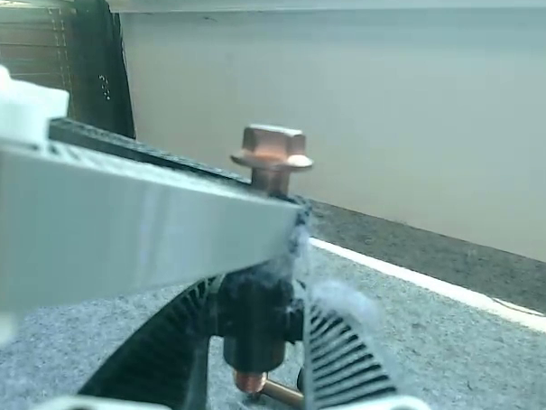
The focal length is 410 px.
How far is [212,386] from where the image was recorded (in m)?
0.28

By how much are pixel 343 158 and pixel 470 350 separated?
11.42 inches

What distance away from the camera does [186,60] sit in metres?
0.65

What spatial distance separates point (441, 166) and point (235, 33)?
1.091ft

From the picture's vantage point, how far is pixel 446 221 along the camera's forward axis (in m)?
0.48

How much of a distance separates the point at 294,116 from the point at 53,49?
1.360 feet

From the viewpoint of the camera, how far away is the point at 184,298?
0.11 meters

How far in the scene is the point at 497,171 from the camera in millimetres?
427

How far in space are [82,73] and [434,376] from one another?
69.7 centimetres

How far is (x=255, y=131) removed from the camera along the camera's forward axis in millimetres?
102

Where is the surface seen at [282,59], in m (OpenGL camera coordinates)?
(0.012, 0.194, -0.542)

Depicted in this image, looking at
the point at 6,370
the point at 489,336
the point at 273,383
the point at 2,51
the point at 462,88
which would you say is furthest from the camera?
the point at 2,51

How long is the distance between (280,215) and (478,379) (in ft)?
0.85

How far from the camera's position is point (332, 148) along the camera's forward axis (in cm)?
54.0

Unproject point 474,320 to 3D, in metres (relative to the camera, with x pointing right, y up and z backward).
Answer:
(0.169, -0.096, -0.339)

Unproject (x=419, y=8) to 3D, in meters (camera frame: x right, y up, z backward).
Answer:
(0.146, 0.196, -0.405)

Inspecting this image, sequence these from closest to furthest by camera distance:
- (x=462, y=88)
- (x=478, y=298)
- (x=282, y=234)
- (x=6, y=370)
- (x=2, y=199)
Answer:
(x=2, y=199) < (x=282, y=234) < (x=6, y=370) < (x=478, y=298) < (x=462, y=88)

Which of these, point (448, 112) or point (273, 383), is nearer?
point (273, 383)

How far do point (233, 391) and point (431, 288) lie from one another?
211mm

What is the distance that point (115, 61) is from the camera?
729 millimetres

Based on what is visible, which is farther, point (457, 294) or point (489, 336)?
point (457, 294)

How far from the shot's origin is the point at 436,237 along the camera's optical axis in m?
0.47

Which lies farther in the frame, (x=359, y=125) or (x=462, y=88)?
(x=359, y=125)
